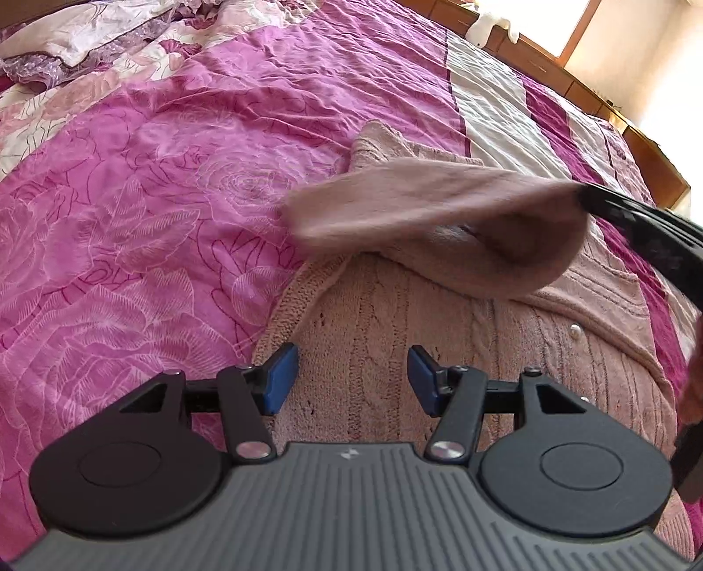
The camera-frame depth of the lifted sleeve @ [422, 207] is 173 millimeters.
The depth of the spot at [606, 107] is 1613 millimeters.
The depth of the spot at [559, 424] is 60 millimeters.
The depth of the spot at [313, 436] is 135 millimeters.
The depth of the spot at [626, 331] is 273 millimeters.
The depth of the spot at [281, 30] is 555 millimeters.
